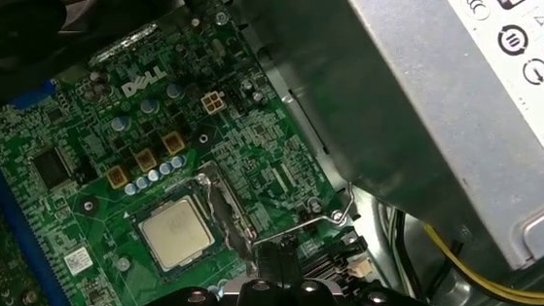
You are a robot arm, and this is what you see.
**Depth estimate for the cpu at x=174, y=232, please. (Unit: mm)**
211 millimetres.

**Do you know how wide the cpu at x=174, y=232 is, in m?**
0.03 metres.

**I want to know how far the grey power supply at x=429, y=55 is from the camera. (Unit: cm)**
8 centimetres.

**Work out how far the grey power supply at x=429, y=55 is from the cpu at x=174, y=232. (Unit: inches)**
7 inches.

